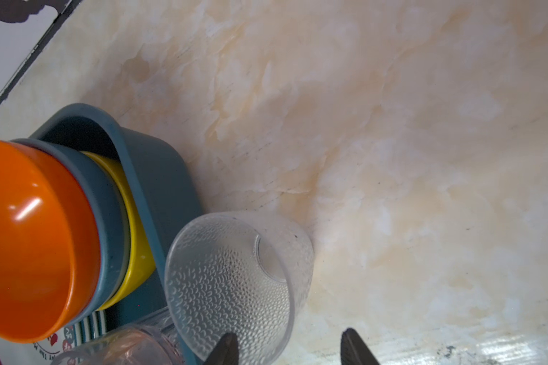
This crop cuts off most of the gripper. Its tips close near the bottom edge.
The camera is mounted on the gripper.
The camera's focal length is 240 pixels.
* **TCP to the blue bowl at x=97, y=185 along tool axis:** 3.0 inches
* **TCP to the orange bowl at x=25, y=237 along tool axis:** 3.1 inches
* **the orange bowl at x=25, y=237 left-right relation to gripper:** left
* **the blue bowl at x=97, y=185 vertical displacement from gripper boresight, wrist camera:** up: 1.2 inches
